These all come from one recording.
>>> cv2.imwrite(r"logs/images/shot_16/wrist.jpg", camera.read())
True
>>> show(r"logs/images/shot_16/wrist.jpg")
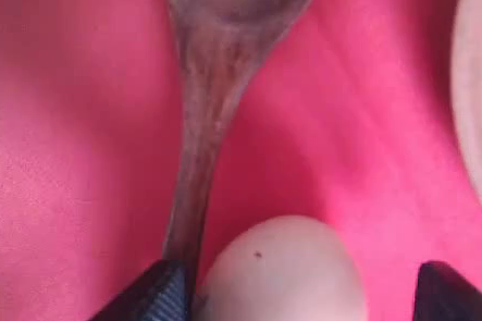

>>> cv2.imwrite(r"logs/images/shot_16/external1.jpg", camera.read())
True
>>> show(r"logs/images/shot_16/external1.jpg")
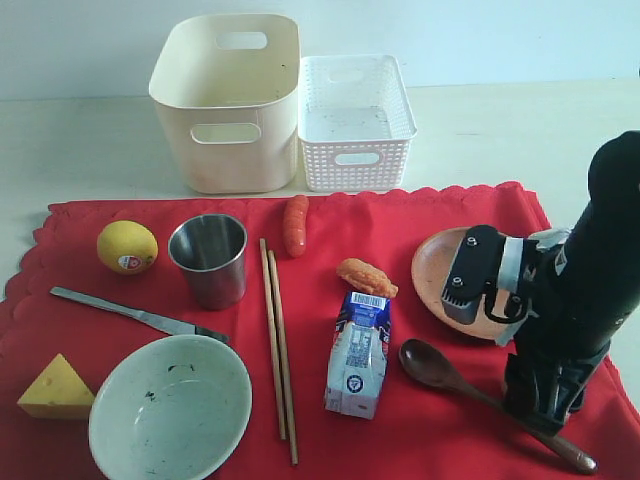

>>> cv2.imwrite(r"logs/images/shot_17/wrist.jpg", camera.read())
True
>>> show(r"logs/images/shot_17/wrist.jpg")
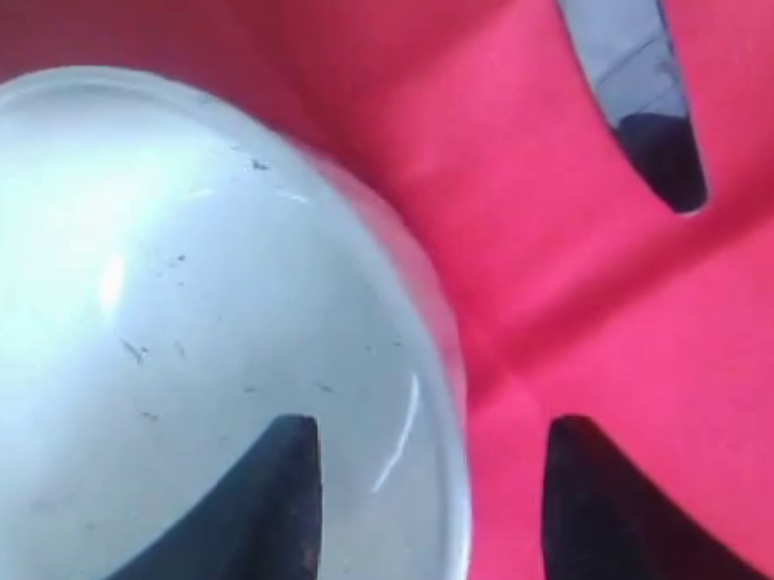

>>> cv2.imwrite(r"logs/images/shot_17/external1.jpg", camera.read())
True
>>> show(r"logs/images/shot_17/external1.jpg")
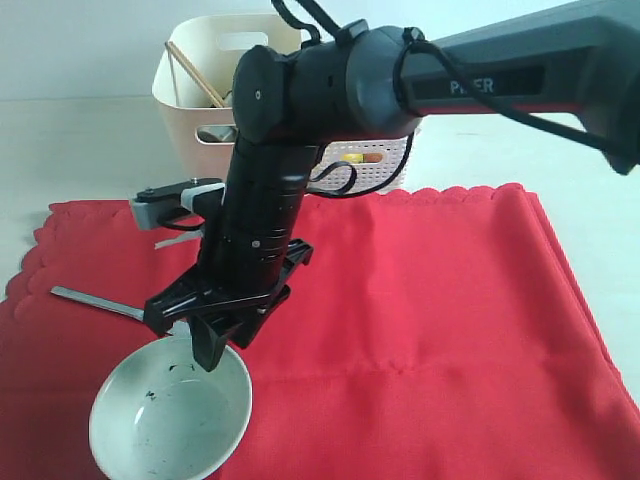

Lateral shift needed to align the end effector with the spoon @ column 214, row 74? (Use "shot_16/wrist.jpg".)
For the spoon @ column 214, row 74: 1.8 cm to the left.
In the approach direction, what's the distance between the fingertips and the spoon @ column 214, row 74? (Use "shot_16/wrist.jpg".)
Around 1.8 cm to go.
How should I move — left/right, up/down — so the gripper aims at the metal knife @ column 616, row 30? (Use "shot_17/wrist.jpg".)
Translate 3.4 cm to the right and 5.7 cm up.
